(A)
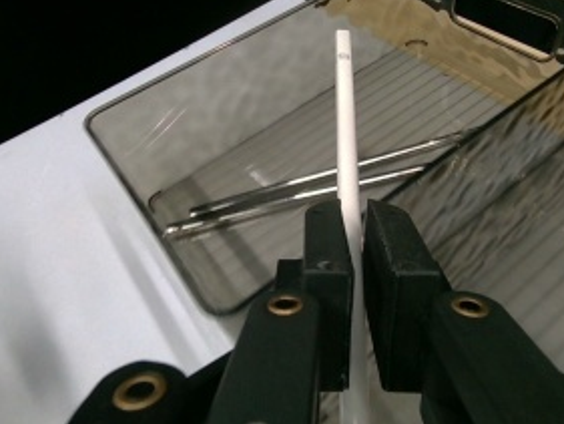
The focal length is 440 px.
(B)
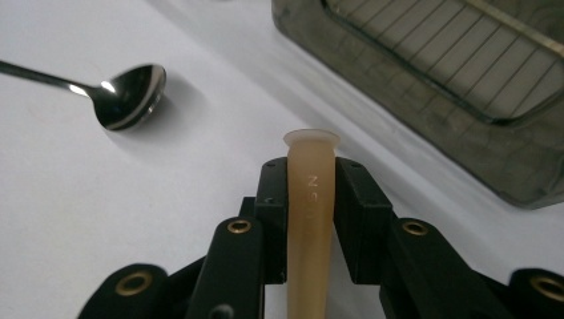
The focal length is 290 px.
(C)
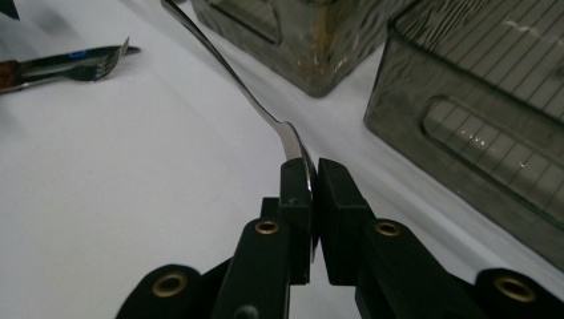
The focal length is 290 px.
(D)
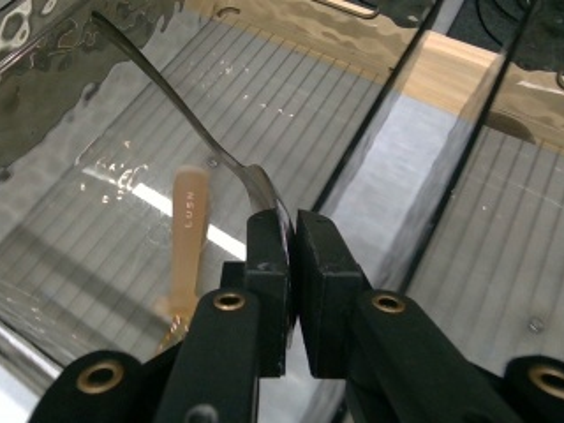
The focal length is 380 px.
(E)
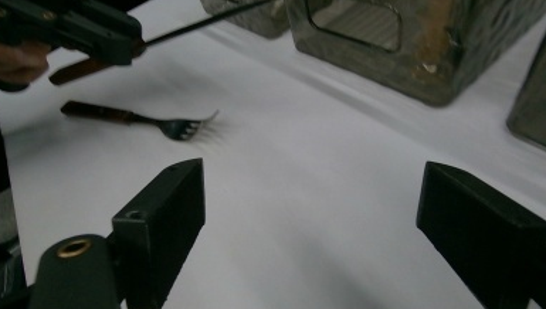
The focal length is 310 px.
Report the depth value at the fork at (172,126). 253mm
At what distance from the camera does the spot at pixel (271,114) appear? 238mm
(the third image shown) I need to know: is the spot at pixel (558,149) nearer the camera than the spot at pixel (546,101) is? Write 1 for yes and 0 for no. 1
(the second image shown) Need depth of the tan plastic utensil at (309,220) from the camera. 82mm
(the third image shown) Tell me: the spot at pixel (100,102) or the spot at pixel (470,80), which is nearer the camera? the spot at pixel (470,80)
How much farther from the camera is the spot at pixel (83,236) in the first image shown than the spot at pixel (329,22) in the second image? 176mm
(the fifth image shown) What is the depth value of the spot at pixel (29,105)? 365mm
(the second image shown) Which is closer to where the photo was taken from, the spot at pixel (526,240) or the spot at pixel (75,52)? the spot at pixel (526,240)
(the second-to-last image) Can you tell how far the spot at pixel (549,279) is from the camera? 208mm
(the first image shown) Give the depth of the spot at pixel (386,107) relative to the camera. 312mm
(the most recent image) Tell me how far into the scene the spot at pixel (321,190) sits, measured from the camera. 182mm
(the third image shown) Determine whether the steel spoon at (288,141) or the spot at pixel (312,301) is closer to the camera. the steel spoon at (288,141)
